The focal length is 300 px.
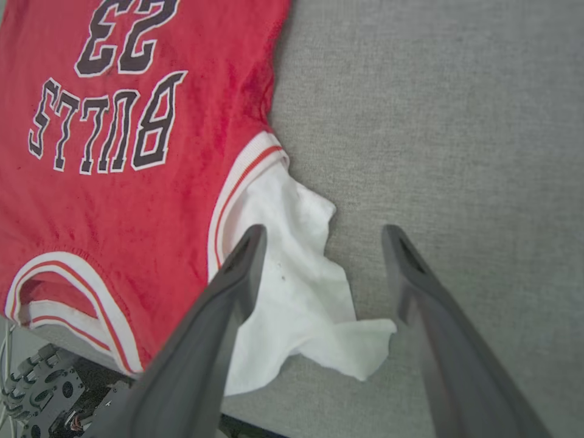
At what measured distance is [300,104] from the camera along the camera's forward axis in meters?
0.174

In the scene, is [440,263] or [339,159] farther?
[339,159]

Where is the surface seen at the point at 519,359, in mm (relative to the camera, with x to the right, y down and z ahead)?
(106, 66, 127)

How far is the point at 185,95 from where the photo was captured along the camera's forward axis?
0.202 m

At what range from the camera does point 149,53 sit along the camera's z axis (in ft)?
0.724

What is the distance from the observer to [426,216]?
0.145 meters

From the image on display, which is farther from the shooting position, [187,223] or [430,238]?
[187,223]

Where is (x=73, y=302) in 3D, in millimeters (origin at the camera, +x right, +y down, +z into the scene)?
(-159, 61, 227)

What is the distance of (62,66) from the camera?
25.5cm

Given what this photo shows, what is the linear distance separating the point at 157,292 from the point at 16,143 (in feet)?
0.651

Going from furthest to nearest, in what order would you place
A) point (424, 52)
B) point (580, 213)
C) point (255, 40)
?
point (255, 40), point (424, 52), point (580, 213)

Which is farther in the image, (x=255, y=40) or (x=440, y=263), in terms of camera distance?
(x=255, y=40)

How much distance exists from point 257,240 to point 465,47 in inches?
5.99

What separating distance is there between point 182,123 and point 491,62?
7.33 inches

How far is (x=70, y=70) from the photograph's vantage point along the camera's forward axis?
25.0 cm

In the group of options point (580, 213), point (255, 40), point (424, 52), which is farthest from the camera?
point (255, 40)

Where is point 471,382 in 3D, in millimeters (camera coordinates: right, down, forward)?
(37, 34, 57)

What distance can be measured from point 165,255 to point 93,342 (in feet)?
0.293

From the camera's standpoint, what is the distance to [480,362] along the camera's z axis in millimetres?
60

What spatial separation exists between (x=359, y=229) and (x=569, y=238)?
0.322 ft

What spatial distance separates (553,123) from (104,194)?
276 mm

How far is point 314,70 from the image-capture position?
17.4 centimetres

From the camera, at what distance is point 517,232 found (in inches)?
5.14
